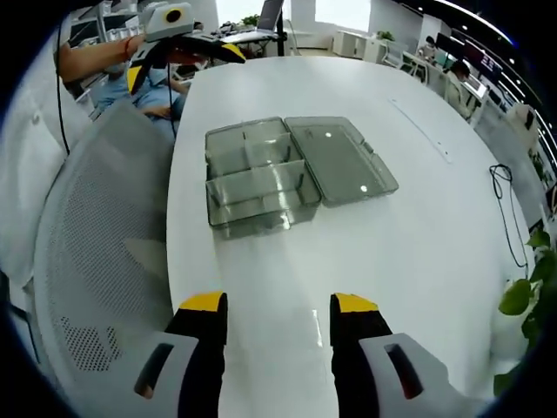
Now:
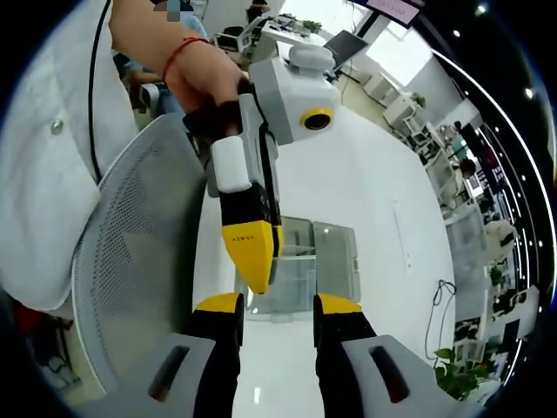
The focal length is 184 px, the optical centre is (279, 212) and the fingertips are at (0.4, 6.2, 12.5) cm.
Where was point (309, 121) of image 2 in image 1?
[168, 17]
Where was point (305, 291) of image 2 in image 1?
[308, 193]
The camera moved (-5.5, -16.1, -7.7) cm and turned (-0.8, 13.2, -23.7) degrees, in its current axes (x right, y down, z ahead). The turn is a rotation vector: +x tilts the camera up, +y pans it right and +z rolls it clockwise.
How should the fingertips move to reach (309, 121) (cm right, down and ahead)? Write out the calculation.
Match in image 1: (168, 17)
Lens distortion: too large to triangulate
Depth by eye ~ 13.4 cm
Right of the camera ~ 2.4 cm
Down from the camera ~ -7.3 cm
Offset = (right, down, depth) - fingertips = (2.4, -7.3, 13.4) - (0.4, 6.2, 12.5) = (2.0, -13.5, 0.9) cm
If I closed now, would that point be between the fingertips? no
